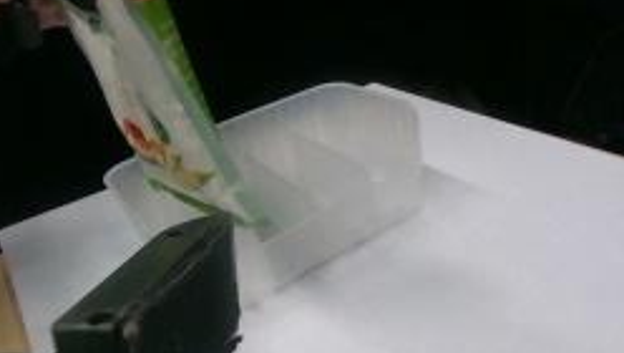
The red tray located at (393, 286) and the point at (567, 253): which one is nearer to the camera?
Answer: Red tray not visible
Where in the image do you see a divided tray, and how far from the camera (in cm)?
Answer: (328, 172), 48.9 cm
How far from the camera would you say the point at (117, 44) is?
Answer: Around 32.6 cm
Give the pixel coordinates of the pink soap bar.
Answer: Pink soap bar not visible
